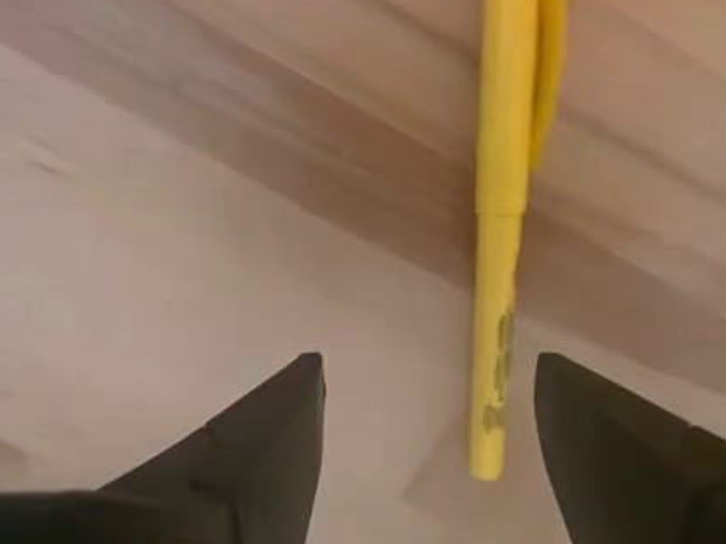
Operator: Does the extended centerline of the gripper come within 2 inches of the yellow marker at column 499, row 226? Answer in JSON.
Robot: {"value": true}
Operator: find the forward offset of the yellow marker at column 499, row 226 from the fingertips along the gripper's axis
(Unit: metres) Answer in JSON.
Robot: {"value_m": 0.037}
